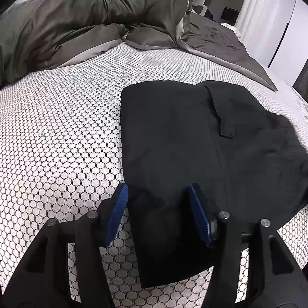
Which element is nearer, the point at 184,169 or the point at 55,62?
the point at 184,169

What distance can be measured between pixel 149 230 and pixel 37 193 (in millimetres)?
134

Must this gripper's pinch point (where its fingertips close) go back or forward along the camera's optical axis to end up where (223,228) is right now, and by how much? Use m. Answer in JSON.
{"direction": "back", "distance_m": 0.068}

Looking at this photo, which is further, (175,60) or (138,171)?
(175,60)

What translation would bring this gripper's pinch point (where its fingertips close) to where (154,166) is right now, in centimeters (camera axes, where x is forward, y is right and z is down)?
(0.7, -0.4, -2.1)

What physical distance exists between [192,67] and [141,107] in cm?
35.2

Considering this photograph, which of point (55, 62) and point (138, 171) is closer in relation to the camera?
point (138, 171)

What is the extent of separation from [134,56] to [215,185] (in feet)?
1.534

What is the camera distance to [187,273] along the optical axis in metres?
0.086

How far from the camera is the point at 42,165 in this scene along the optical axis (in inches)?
5.76

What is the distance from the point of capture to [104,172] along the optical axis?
15.7 centimetres

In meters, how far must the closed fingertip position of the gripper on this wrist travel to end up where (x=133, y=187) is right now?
0.023

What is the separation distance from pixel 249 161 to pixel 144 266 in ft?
0.553

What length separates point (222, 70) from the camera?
467 millimetres

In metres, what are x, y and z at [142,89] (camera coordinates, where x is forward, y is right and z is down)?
(0.206, -0.019, -0.098)

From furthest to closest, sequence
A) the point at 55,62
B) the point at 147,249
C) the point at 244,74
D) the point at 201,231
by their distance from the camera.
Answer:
1. the point at 244,74
2. the point at 55,62
3. the point at 147,249
4. the point at 201,231

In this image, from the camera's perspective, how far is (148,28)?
46.8 cm

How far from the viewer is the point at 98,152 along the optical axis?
0.171 metres

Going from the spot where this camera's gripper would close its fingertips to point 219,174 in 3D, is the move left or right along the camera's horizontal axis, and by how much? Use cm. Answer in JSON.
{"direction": "right", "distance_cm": 6.4}

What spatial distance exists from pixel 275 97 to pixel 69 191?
0.744 meters

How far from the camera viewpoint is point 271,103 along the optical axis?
392 millimetres

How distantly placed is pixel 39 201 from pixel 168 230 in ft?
0.465

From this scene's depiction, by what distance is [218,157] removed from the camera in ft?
0.505

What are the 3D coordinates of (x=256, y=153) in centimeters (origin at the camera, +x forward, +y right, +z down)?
(16.8, 14.2, 0.0)

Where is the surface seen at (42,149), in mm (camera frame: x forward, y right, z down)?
(159, -154, -5)

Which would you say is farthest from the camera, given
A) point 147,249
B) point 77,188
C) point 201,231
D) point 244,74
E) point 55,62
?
point 244,74

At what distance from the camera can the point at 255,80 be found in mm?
469
